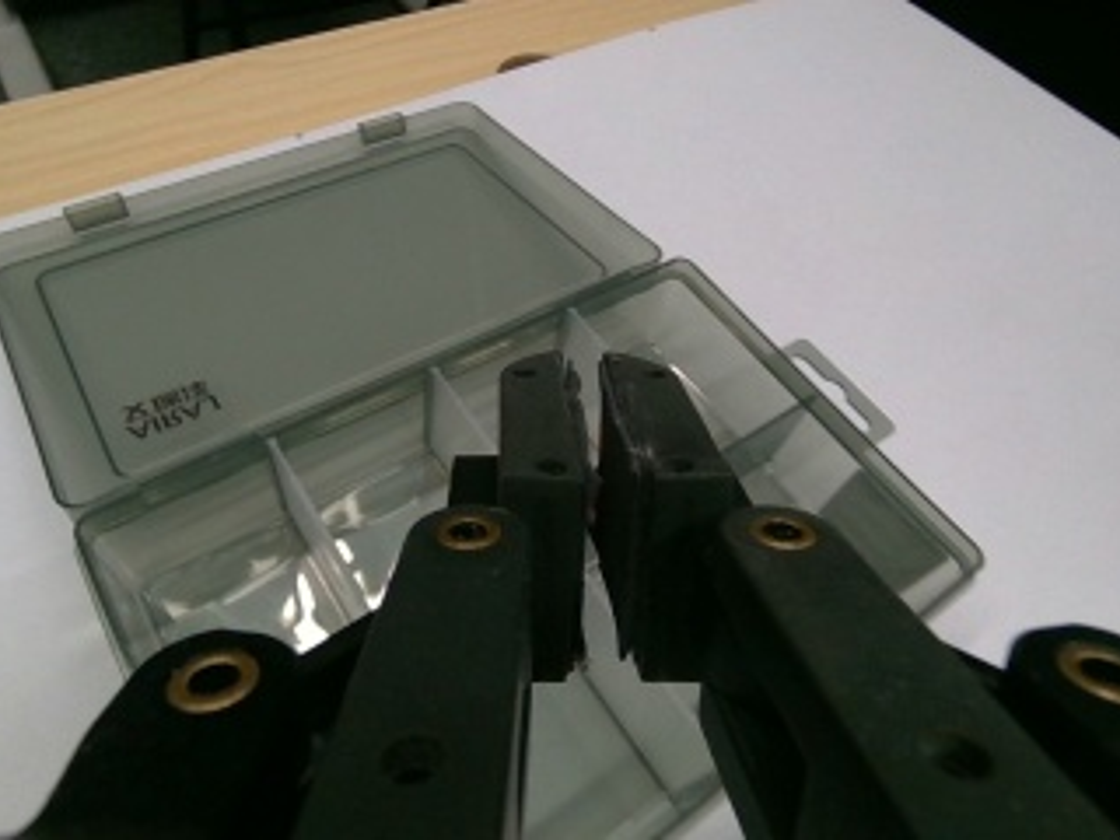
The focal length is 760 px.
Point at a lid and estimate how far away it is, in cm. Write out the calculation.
Location: (218, 299)
Edges: (18, 380), (540, 159)
Size in the image = sqrt((540 - 18)^2 + (380 - 159)^2) = 567 px
True size ≈ 20.2 cm
Distance = focal length * true size / size in the image = 760 * 20.2 / 567 = 27.1 cm
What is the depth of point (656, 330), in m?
0.266
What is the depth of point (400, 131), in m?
0.317
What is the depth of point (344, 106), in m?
0.363
